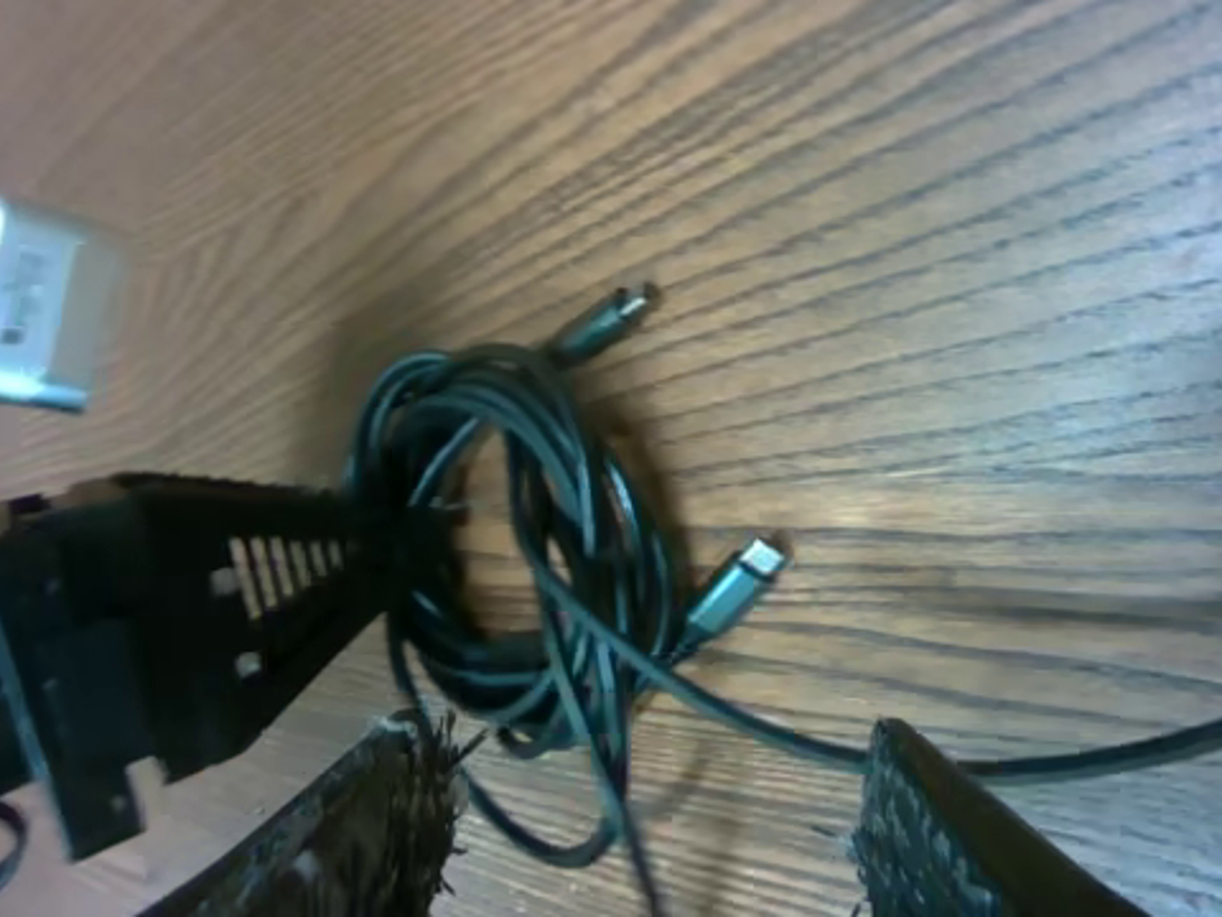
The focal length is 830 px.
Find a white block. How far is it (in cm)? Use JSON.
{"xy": [31, 304], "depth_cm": 17.0}
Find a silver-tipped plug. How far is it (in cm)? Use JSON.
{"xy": [726, 584], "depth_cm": 19.0}
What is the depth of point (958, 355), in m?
0.161
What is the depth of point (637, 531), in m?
0.191
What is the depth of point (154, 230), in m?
0.374
